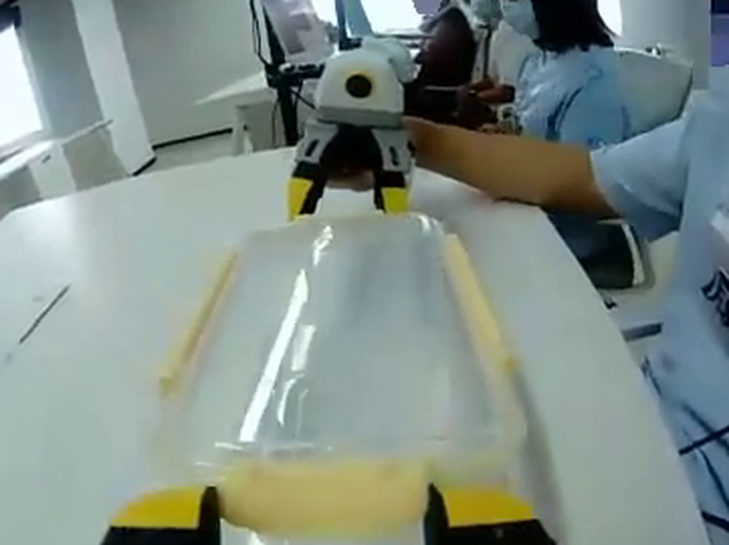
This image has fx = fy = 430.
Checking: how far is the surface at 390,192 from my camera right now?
about 34.1 centimeters

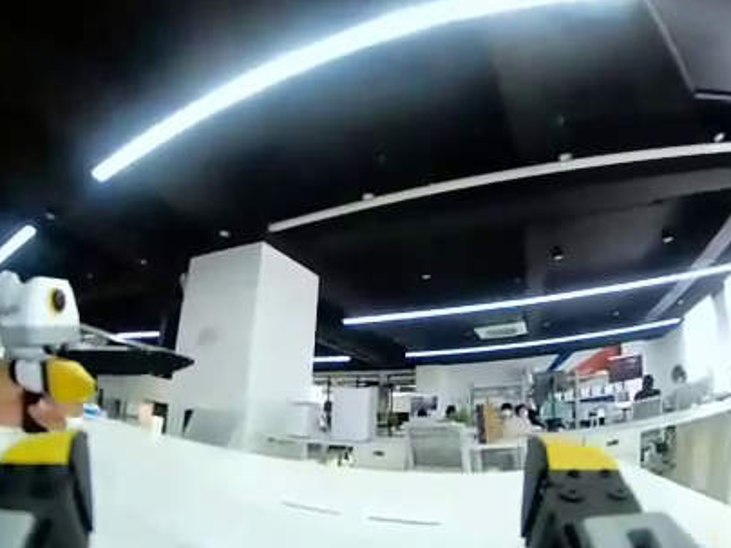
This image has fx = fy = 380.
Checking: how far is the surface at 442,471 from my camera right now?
about 213.1 centimeters

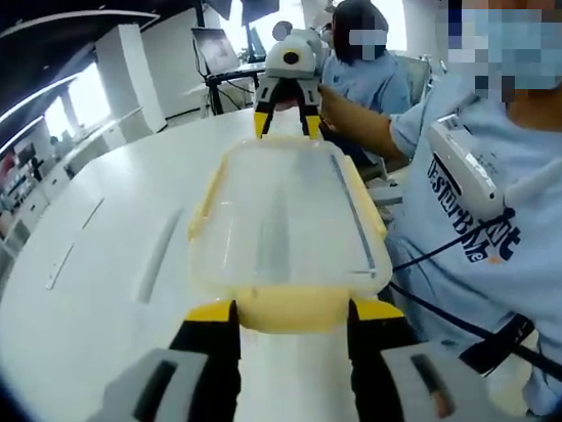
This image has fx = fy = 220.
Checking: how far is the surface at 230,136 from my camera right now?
about 52.3 centimeters

